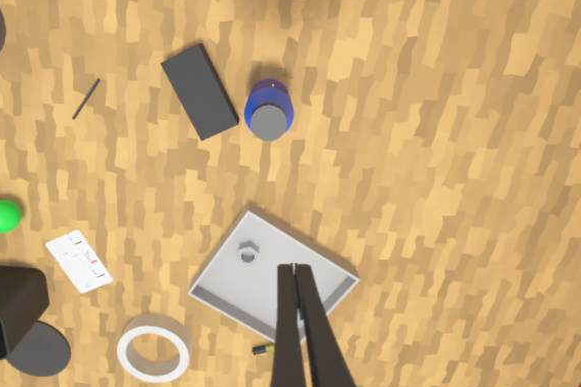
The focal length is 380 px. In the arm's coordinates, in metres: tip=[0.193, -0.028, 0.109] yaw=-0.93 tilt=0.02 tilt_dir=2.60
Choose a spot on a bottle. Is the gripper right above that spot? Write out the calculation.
Bottle: pixel (269, 113)
Where the gripper would land: (280, 129)
Error right in the image ≈ -0.008 m
Error up in the image ≈ 0.014 m
Image right, in the arm's axes = (cos(yaw), sin(yaw)) = (cos(-0.93), sin(-0.93)) = (0.598, -0.802)
Image up, in the arm's axes = (-sin(yaw), cos(yaw)) = (0.802, 0.598)
Move = error right × image right + error up × image up = -0.008 × (0.598, -0.802) + 0.014 × (0.802, 0.598) = (0.006, 0.015) m
New position = tip + move = (0.193, -0.028) + (0.006, 0.015) = (0.199, -0.013) m
Distance to move = √(0.006² + 0.015²) = 0.016 m
Lined up (within 0.02 m)? 0.016 < 0.02, so yes
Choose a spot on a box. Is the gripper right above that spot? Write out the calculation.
Box: pixel (200, 91)
Where the gripper would land: (280, 129)
Error right in the image ≈ -0.081 m
Error up in the image ≈ 0.018 m
Image right, in the arm's axes = (cos(yaw), sin(yaw)) = (cos(-0.93), sin(-0.93)) = (0.598, -0.802)
Image up, in the arm's axes = (-sin(yaw), cos(yaw)) = (0.802, 0.598)
Move = error right × image right + error up × image up = -0.081 × (0.598, -0.802) + 0.018 × (0.802, 0.598) = (-0.034, 0.076) m
New position = tip + move = (0.193, -0.028) + (-0.034, 0.076) = (0.159, 0.048) m
Distance to move = √((-0.034)² + 0.076²) = 0.083 m
Lined up (within 0.02 m)? 0.083 ≥ 0.02, so no
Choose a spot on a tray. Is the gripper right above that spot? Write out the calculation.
Tray: pixel (259, 279)
Where the gripper would land: (280, 129)
Error right in the image ≈ -0.024 m
Error up in the image ≈ -0.231 m
Image right, in the arm's axes = (cos(yaw), sin(yaw)) = (cos(-0.93), sin(-0.93)) = (0.598, -0.802)
Image up, in the arm's axes = (-sin(yaw), cos(yaw)) = (0.802, 0.598)
Move = error right × image right + error up × image up = -0.024 × (0.598, -0.802) + (-0.231) × (0.802, 0.598) = (-0.200, -0.119) m
New position = tip + move = (0.193, -0.028) + (-0.200, -0.119) = (-0.007, -0.147) m
Distance to move = √((-0.200)² + (-0.119)²) = 0.233 m
Lined up (within 0.02 m)? 0.233 ≥ 0.02, so no
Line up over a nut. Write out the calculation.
Nut: pixel (245, 259)
Where the gripper would land: (280, 129)
Error right in the image ≈ -0.040 m
Error up in the image ≈ -0.196 m
Image right, in the arm's axes = (cos(yaw), sin(yaw)) = (cos(-0.93), sin(-0.93)) = (0.598, -0.802)
Image up, in the arm's axes = (-sin(yaw), cos(yaw)) = (0.802, 0.598)
Move = error right × image right + error up × image up = -0.040 × (0.598, -0.802) + (-0.196) × (0.802, 0.598) = (-0.181, -0.085) m
New position = tip + move = (0.193, -0.028) + (-0.181, -0.085) = (0.012, -0.113) m
Distance to move = √((-0.181)² + (-0.085)²) = 0.200 m
Lined up already (within 0.02 m)? 0.200 ≥ 0.02, so no
